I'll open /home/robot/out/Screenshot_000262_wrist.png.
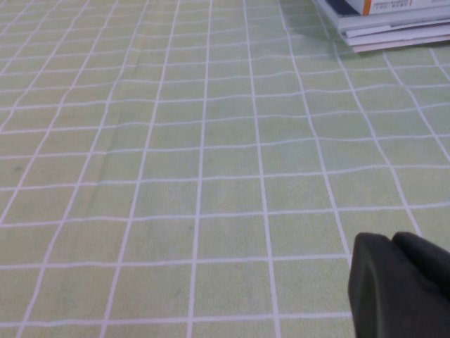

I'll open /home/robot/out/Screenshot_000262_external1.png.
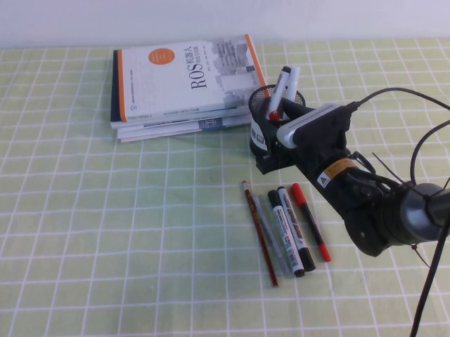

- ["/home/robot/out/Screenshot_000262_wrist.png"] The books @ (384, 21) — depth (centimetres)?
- 42.9 cm
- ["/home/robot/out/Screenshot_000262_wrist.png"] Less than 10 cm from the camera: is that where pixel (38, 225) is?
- no
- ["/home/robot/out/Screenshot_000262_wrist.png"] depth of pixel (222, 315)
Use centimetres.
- 24.1 cm
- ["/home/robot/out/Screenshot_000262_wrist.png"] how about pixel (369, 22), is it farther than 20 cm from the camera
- yes
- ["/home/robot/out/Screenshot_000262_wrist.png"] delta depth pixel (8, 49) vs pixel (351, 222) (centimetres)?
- 29.3 cm
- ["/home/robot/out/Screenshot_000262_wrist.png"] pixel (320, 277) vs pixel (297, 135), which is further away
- pixel (297, 135)
